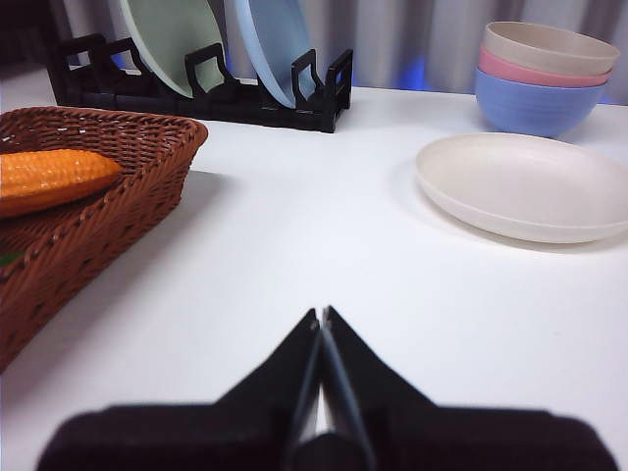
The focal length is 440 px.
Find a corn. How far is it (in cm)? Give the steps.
Pixel: (54, 177)
Opposite edges: (56, 150), (62, 204)
Span in pixels = √((62 - 56)² + (204 - 150)²) = 54 px
True span ≈ 4.3 cm
Depth = focal length × true span / span in pixels = 440 × 4.3 / 54 = 35.0 cm
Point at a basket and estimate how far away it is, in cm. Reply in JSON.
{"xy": [109, 210], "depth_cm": 27.2}
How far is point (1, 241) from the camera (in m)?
0.324
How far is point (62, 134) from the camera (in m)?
0.429
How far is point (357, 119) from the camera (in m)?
0.628
